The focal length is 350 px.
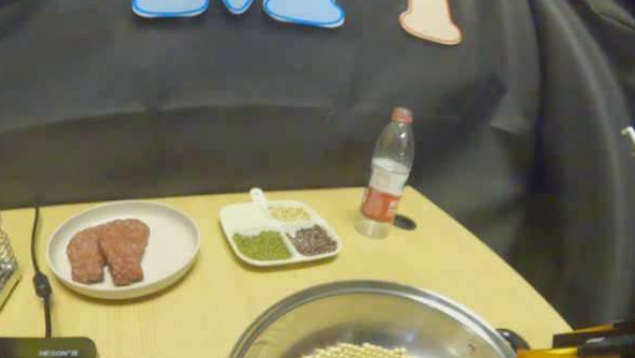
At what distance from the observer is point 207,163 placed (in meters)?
0.586

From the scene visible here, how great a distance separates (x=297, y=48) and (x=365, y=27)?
0.162 meters

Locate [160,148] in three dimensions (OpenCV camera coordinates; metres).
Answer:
(-0.262, -0.065, 0.537)

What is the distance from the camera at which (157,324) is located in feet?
1.017

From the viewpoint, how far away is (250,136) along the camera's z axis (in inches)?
23.68

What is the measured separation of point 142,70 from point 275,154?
29.2cm

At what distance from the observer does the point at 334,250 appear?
1.592 feet

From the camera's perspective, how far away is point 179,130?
1.776ft

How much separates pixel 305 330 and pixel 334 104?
480mm

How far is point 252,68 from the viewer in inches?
21.92

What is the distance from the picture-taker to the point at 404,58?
2.234 ft

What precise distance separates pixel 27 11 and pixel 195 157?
1.388 ft

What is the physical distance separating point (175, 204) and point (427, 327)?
0.459 m

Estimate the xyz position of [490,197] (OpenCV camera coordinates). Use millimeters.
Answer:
(537, 37, 945)

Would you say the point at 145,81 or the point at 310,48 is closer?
the point at 145,81

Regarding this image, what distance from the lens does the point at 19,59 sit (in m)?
0.360

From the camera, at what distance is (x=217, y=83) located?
541 millimetres

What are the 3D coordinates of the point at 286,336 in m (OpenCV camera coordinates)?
(-0.020, 0.157, 0.276)

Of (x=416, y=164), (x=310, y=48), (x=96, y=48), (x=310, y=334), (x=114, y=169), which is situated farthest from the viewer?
(x=416, y=164)

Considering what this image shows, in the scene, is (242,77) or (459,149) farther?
(459,149)

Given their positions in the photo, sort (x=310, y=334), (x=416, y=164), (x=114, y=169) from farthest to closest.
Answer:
(x=416, y=164), (x=114, y=169), (x=310, y=334)

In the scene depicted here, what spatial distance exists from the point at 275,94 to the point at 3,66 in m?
0.470

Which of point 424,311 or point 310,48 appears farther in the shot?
point 310,48
